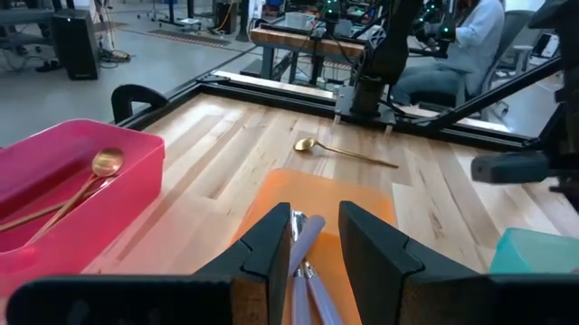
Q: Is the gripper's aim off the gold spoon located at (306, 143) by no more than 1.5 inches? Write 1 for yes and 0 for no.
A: 0
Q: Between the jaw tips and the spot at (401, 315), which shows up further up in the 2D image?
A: In the 2D image, the jaw tips appear further up.
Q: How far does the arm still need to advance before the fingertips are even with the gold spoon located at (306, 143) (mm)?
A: Around 390 millimetres forward.
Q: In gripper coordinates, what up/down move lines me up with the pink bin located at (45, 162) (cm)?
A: The up/down move of the end effector in its own frame that lines it up with the pink bin located at (45, 162) is 5.3 centimetres down.
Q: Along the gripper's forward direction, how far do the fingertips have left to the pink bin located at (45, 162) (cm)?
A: 20.8 centimetres in the pointing direction.
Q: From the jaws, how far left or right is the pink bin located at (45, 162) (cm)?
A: Estimate: 28.5 centimetres to the left.
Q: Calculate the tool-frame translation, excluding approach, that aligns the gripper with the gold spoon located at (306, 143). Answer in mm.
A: The gripper should go 14 millimetres to the right and 82 millimetres down.
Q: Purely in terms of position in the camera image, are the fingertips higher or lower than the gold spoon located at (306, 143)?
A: In the camera image, the fingertips appear lower than the gold spoon located at (306, 143).
